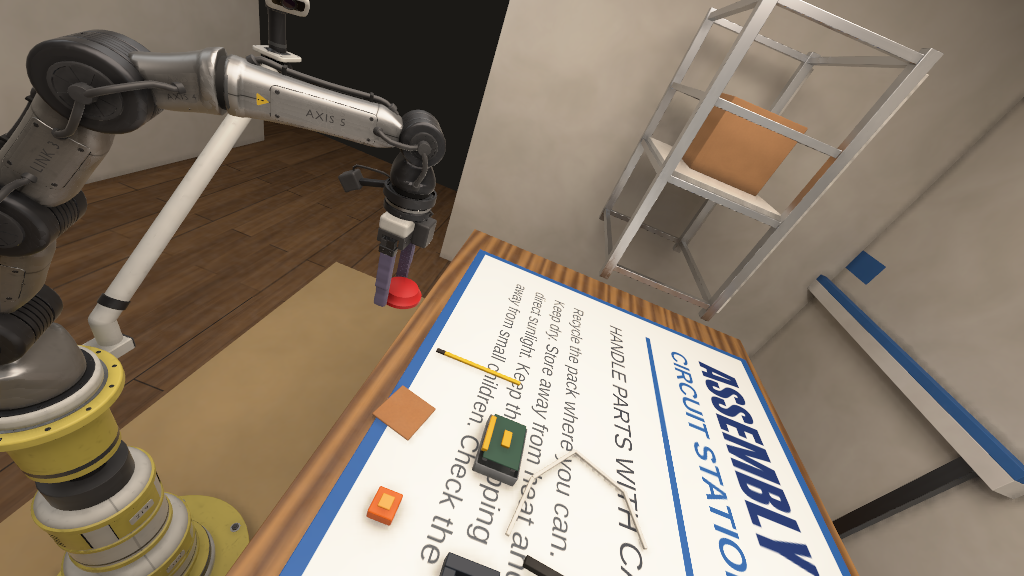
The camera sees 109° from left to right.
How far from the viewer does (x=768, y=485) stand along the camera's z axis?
3.192 ft

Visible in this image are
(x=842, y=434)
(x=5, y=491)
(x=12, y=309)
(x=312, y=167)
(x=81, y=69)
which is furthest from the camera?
(x=312, y=167)

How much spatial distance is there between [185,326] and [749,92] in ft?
9.532

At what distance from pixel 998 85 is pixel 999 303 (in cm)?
103.5

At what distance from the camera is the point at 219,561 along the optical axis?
41.85 inches

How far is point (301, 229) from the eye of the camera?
8.006 ft

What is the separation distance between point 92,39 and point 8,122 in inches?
97.91

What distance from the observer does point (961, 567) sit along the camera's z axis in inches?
50.66

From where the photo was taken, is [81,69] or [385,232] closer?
[81,69]

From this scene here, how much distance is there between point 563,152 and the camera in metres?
2.186

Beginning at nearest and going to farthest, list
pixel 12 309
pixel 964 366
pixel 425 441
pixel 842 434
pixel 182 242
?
pixel 12 309 < pixel 425 441 < pixel 964 366 < pixel 842 434 < pixel 182 242

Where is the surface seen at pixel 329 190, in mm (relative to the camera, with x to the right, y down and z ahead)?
(-1460, -780, 2942)

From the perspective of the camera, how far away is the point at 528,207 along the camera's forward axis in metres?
2.406

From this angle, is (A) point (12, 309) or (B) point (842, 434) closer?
(A) point (12, 309)

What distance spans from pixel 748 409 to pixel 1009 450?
98.8 centimetres

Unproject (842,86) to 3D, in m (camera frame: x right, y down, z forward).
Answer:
(1.598, -0.974, 1.779)

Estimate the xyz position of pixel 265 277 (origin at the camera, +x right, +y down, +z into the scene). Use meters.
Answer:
(-1.349, -0.057, 2.013)

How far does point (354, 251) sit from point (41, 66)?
224.1 cm

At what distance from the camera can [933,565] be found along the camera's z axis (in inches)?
53.33

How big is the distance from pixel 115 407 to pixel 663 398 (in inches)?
73.99

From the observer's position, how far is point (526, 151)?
7.297ft

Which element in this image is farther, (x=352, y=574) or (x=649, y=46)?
(x=649, y=46)

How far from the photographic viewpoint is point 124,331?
152.8 centimetres
